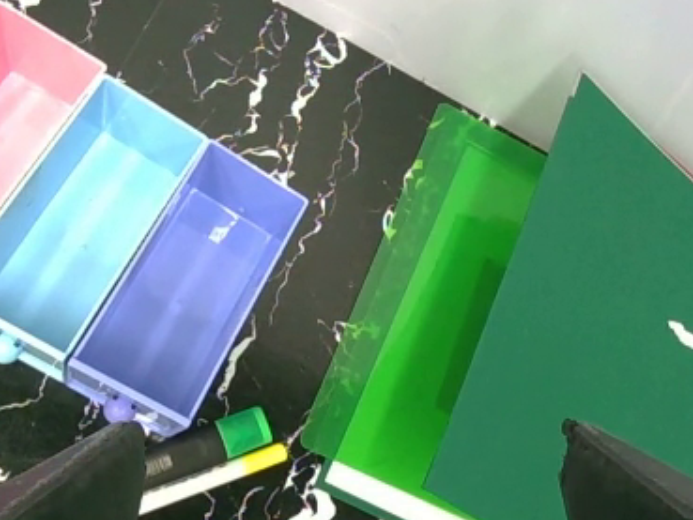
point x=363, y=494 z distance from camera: 0.50 meters
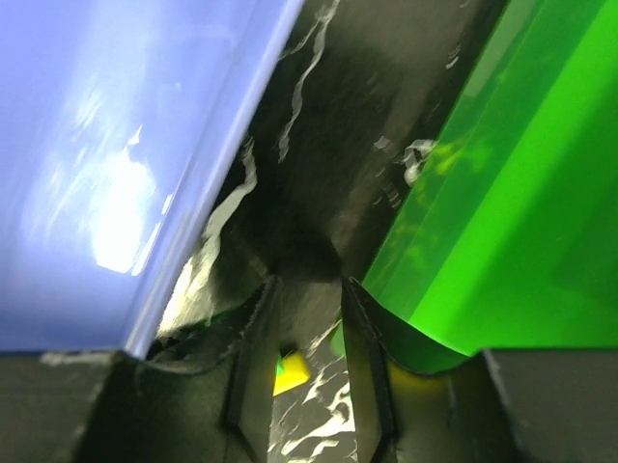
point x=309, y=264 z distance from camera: 0.15 meters
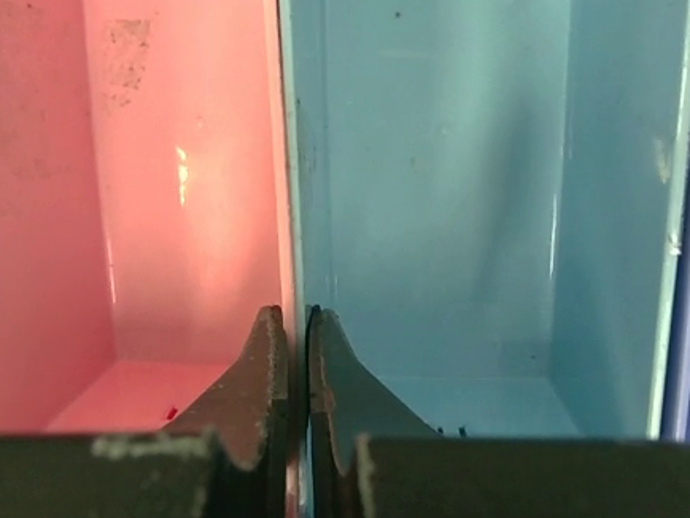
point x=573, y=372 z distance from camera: 0.18 meters
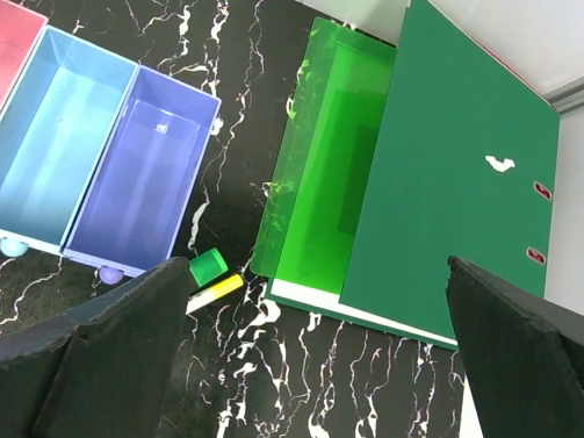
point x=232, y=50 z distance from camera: 0.50 meters
